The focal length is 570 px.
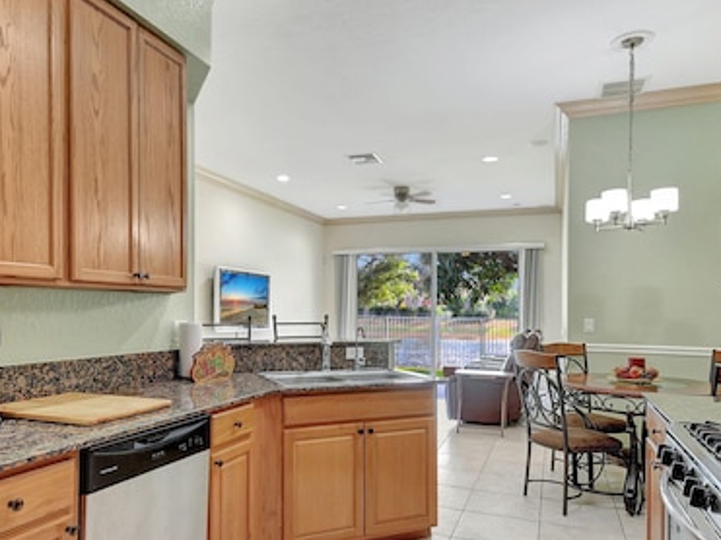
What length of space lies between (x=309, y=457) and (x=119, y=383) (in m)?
0.96

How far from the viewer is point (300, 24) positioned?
322cm

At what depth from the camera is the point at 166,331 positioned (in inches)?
113

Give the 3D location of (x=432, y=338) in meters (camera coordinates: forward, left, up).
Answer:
(8.86, -1.09, -1.08)

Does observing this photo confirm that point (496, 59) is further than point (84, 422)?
Yes

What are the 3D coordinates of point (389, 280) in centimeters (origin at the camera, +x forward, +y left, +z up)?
(924, -45, -18)

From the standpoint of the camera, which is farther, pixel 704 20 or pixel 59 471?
pixel 704 20

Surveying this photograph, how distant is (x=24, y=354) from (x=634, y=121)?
4424 mm

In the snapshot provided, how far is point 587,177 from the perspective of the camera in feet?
15.3

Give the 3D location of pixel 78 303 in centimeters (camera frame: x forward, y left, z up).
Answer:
(236, 121, -15)

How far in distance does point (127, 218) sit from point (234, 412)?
3.04ft

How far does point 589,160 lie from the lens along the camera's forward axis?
4663 mm

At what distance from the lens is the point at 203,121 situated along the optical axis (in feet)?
15.5

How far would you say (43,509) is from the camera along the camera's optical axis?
1487 millimetres

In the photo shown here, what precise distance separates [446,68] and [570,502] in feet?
9.73

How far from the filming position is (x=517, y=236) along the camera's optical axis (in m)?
8.59

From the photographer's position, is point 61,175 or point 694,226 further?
point 694,226

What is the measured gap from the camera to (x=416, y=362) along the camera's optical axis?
29.4 feet

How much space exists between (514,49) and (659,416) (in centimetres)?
229

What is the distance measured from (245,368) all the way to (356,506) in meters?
0.95

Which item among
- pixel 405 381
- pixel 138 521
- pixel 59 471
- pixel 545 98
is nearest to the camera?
pixel 59 471

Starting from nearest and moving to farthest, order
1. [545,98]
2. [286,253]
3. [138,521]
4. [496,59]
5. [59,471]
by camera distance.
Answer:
[59,471]
[138,521]
[496,59]
[545,98]
[286,253]

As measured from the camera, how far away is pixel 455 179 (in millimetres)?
6746
